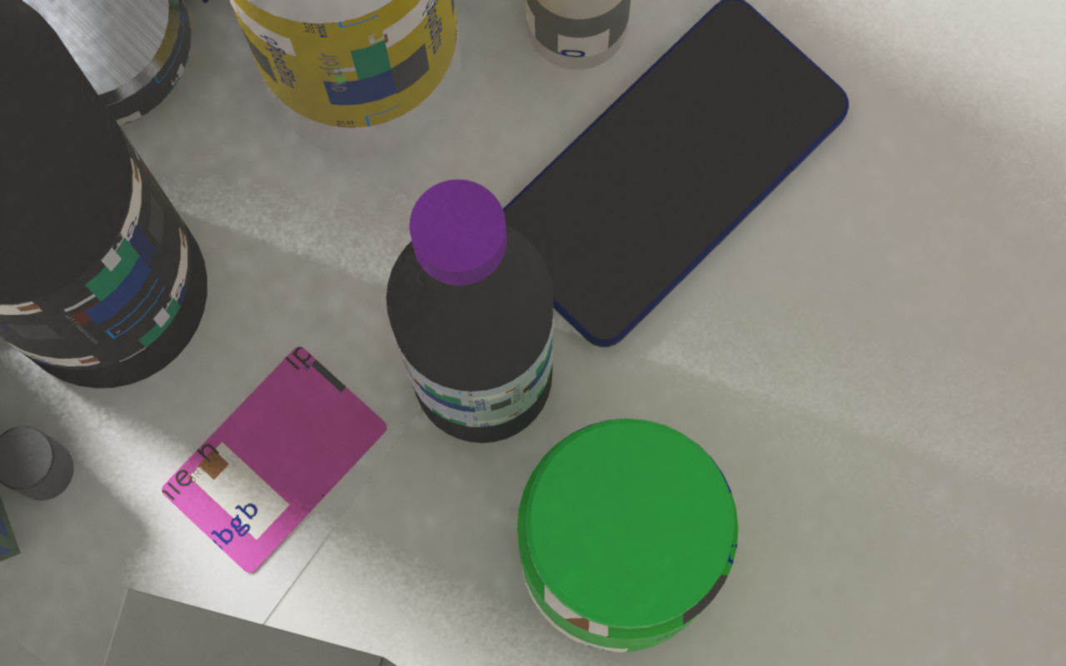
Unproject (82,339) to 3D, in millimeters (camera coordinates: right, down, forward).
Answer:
(-173, 2, 725)

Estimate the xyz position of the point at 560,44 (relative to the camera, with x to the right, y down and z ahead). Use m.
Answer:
(0.012, -0.125, 0.816)

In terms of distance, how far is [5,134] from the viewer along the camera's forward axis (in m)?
0.570

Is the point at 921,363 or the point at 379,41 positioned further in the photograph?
the point at 921,363

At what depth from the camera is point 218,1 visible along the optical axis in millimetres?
851

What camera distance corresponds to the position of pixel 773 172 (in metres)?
0.822

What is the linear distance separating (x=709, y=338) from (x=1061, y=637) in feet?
0.630

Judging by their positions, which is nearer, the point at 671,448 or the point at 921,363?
the point at 671,448

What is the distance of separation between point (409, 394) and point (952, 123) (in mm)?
268

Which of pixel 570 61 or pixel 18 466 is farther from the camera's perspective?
pixel 570 61

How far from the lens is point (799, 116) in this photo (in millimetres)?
828

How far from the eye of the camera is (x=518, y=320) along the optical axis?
65.4 cm

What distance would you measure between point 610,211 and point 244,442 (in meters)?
0.186

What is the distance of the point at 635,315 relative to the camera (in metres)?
0.809

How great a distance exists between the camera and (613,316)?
2.653ft

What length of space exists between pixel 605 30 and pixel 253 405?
0.220m

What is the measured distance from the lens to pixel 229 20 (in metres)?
0.849

